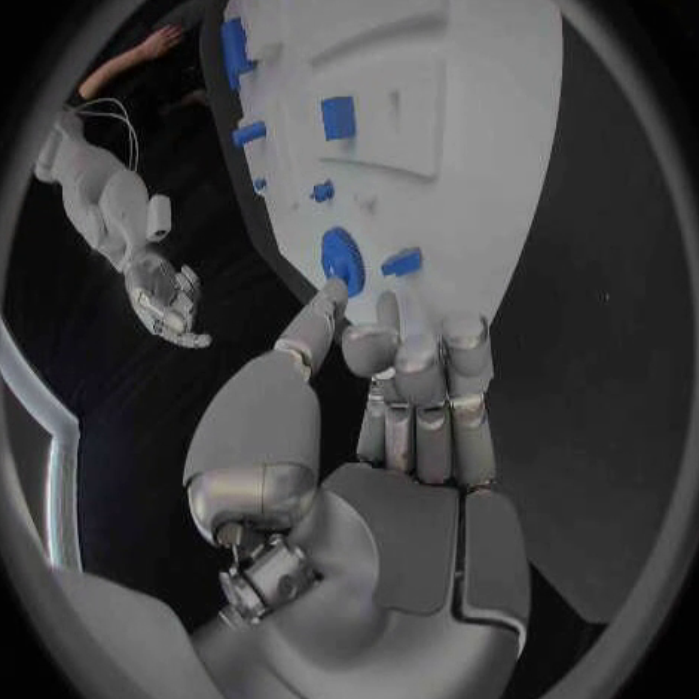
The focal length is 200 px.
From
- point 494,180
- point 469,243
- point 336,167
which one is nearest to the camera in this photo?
point 494,180

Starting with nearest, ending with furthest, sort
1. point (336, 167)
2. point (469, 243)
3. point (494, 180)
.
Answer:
point (494, 180) < point (469, 243) < point (336, 167)

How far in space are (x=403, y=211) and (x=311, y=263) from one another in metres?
0.194

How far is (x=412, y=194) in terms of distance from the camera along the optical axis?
0.377 ft

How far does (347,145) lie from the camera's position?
0.388 feet

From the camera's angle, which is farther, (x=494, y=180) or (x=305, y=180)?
(x=305, y=180)

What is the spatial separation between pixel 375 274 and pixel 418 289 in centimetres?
5.0

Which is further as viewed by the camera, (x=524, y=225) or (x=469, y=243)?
(x=469, y=243)

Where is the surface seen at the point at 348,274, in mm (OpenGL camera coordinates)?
(-1, 60, -201)

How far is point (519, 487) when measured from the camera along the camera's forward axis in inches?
6.14

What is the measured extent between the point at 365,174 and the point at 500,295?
0.118m

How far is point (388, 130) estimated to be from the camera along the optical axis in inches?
3.55

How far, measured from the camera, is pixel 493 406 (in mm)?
155

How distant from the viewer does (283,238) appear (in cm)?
34.4

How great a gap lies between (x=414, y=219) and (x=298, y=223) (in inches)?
7.77

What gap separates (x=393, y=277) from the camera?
0.574 ft

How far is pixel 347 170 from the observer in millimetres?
144

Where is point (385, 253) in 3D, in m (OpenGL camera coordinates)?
(0.031, 0.066, -0.166)

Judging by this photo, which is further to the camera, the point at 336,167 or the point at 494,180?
the point at 336,167

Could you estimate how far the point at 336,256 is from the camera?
0.662ft

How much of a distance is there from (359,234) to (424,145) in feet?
0.334

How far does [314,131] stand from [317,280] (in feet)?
0.598

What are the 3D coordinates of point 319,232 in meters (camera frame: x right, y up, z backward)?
(-0.038, 0.116, -0.237)
